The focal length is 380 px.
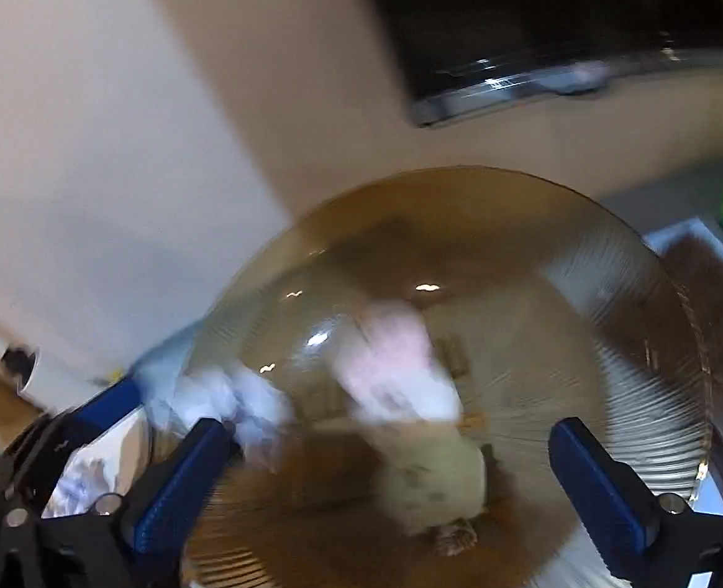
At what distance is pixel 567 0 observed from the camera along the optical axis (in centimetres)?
9.4

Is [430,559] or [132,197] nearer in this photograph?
[430,559]

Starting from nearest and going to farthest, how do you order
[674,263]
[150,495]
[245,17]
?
1. [150,495]
2. [245,17]
3. [674,263]

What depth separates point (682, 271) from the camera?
210 millimetres

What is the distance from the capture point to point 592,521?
65 mm

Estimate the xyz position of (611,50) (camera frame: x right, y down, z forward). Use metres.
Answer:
(0.099, -0.101, 0.106)

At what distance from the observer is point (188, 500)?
77 millimetres

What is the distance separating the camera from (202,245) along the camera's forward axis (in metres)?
0.29

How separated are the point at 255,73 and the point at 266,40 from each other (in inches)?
0.87

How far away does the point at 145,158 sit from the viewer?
22.6 centimetres

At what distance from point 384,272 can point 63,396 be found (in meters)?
0.34

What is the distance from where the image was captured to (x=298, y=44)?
0.19 metres

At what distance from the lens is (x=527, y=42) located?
0.361 feet

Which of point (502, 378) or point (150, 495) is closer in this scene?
point (150, 495)

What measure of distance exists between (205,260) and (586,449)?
0.30 metres

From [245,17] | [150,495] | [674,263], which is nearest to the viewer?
[150,495]

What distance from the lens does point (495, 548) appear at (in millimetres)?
171

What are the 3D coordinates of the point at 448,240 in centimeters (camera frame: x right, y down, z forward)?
(5.9, -3.7, 25.6)

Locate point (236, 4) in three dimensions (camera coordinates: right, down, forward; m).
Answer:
(-0.074, -0.165, 0.164)

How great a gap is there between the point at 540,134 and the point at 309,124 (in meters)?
0.17

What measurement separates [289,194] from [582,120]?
22.7 cm

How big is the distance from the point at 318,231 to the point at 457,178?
10.8cm

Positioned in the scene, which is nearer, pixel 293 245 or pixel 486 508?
pixel 486 508
